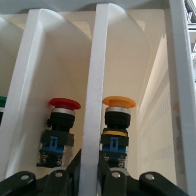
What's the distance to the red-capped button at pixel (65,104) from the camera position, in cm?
23.0 cm

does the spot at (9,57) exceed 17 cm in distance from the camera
yes

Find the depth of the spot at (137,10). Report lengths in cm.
18.9 cm

